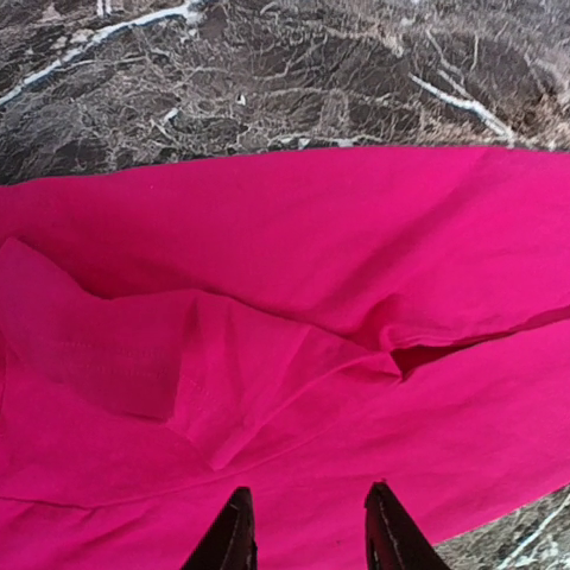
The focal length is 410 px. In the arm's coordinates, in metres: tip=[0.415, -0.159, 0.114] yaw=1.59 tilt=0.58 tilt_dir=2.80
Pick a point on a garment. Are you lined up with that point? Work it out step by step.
Garment: pixel (456, 325)
Where the gripper would land: (267, 429)
Error right in the image ≈ 0.099 m
Error up in the image ≈ 0.045 m
Image right, in the arm's axes = (cos(yaw), sin(yaw)) = (cos(1.59), sin(1.59)) = (-0.019, 1.000)
Image up, in the arm's axes = (-sin(yaw), cos(yaw)) = (-1.000, -0.019)
Move = error right × image right + error up × image up = 0.099 × (-0.019, 1.000) + 0.045 × (-1.000, -0.019) = (-0.047, 0.098) m
Goal = tip + move = (0.415, -0.159) + (-0.047, 0.098) = (0.368, -0.061) m
Distance to move = √((-0.047)² + 0.098²) = 0.109 m
Lined up (within 0.02 m)? 0.109 ≥ 0.02, so no
